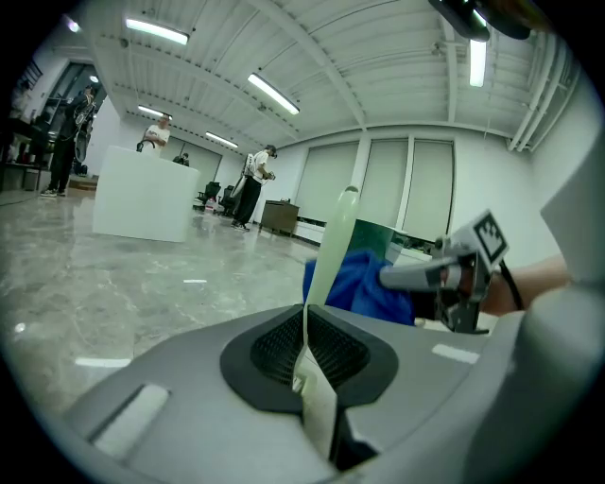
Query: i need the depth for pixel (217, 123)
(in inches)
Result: Around 131.7 inches.
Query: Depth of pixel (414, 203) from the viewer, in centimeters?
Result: Looks like 204.3 centimeters.
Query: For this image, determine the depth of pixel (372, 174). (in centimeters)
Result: It's roughly 255.2 centimeters from the lens.
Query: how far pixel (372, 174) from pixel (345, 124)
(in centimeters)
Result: My estimate is 137.2 centimeters.
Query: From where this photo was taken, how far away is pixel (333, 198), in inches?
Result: Maybe 120.4 inches.
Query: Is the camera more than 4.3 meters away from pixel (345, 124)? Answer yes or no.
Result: No
